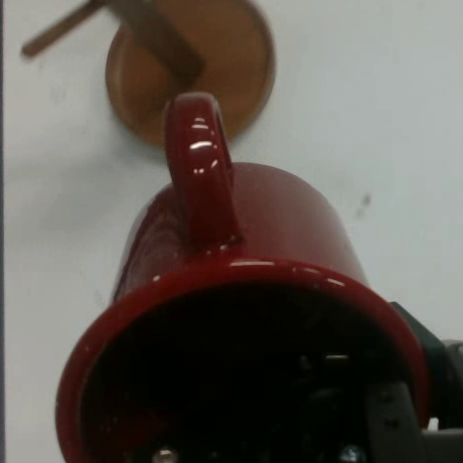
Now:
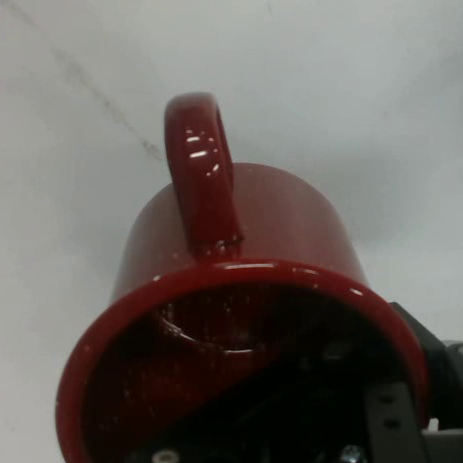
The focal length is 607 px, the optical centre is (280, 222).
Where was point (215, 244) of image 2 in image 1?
moved
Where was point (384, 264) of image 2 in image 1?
out of view
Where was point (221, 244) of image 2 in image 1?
moved
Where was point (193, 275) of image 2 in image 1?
on the gripper
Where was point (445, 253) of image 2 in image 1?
out of view
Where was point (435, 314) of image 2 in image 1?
out of view
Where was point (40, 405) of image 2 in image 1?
out of view
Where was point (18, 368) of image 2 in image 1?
out of view
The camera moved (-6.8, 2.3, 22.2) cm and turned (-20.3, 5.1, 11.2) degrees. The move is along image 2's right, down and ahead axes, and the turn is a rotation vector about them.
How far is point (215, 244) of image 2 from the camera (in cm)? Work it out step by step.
Match in image 1: it moved, so can't triangulate
Depth by eye: about 12.6 cm
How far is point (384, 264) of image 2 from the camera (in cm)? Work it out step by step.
Match in image 1: out of view, so can't triangulate
Depth by eye: about 25.7 cm
